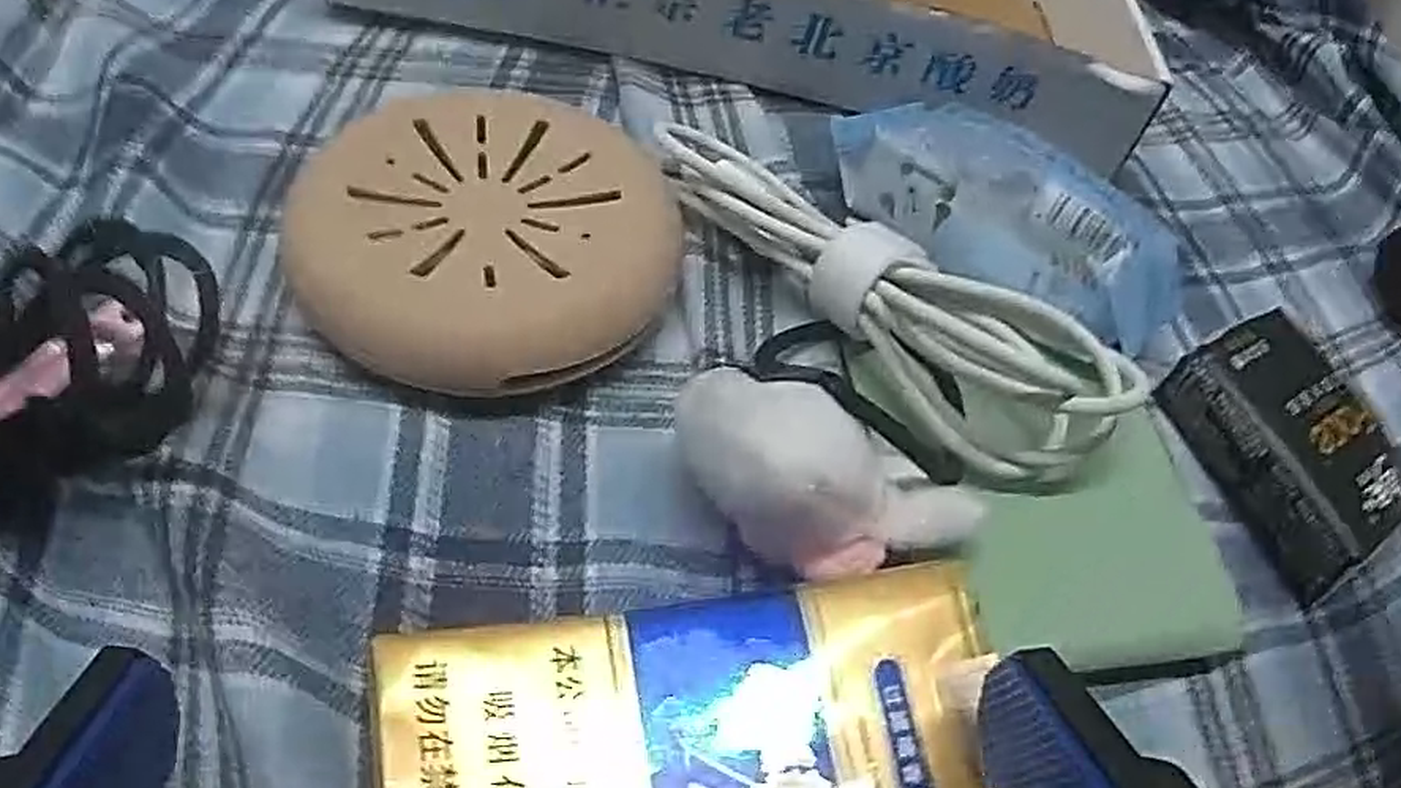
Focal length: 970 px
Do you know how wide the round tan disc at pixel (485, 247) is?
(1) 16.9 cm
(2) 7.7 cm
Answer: (2) 7.7 cm
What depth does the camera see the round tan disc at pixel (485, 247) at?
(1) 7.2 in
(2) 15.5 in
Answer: (1) 7.2 in
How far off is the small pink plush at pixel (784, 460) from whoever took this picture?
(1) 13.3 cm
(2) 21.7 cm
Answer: (1) 13.3 cm
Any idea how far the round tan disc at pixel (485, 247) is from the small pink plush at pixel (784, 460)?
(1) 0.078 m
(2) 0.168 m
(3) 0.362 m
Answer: (1) 0.078 m
